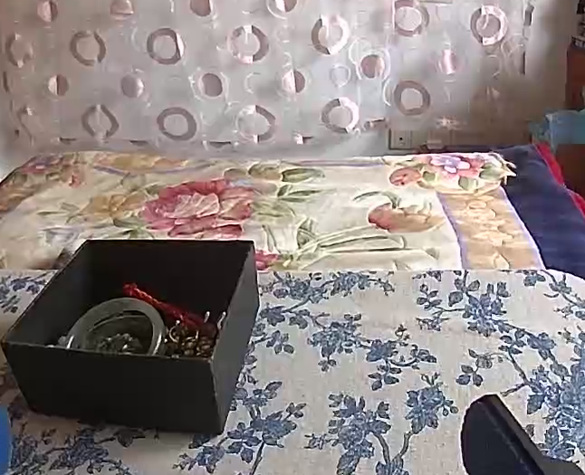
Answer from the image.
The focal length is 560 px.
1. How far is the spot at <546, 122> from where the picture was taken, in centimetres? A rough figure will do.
168
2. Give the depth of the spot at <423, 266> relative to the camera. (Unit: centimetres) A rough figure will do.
98
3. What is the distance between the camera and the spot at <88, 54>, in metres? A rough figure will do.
2.06
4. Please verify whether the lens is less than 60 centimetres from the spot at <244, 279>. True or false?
True
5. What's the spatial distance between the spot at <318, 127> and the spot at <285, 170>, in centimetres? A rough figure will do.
84
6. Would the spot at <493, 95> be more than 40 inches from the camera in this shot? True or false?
True
